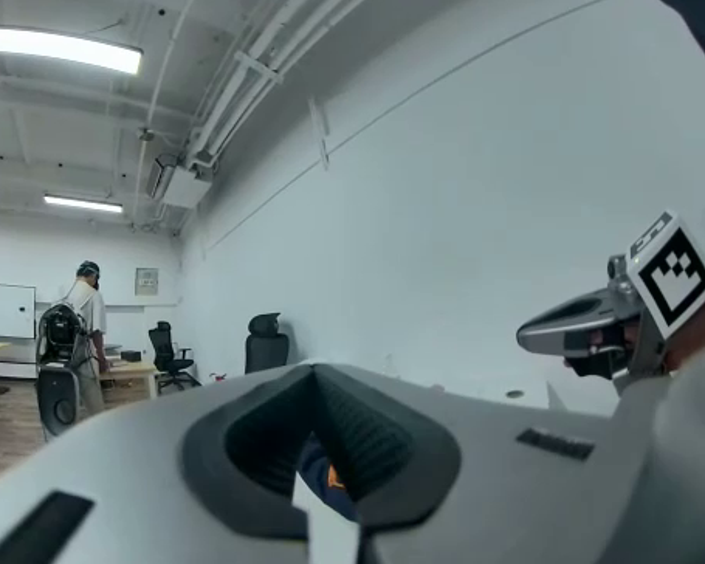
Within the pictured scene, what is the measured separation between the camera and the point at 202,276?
303.9cm

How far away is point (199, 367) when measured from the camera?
325.5 cm

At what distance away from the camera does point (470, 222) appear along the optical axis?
3.031 feet

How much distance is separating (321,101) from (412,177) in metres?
1.061

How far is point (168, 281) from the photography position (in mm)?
3882

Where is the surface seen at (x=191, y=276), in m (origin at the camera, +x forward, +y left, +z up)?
(3.452, 2.762, 0.034)

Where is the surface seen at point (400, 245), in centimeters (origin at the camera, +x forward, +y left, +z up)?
(112.9, -23.5, 17.3)

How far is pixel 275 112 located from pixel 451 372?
2.477 m

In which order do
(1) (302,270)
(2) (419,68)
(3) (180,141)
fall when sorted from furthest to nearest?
1. (3) (180,141)
2. (1) (302,270)
3. (2) (419,68)

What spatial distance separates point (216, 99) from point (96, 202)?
247.0cm

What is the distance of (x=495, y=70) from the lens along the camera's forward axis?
750 mm

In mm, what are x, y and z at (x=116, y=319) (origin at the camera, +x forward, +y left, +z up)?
(3027, 4264, -867)

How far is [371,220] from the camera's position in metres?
1.229

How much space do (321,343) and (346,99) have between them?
5.348ft

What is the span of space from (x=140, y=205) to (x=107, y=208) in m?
0.883

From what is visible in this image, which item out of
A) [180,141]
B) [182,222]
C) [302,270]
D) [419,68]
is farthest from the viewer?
[182,222]

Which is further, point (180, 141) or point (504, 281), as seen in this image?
point (180, 141)

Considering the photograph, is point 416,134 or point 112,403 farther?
point 112,403

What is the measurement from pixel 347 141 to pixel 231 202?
5.773 feet

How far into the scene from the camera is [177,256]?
4041 millimetres

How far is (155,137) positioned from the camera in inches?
73.75

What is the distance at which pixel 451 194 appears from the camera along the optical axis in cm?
96.2

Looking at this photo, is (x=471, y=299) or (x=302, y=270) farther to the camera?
(x=302, y=270)
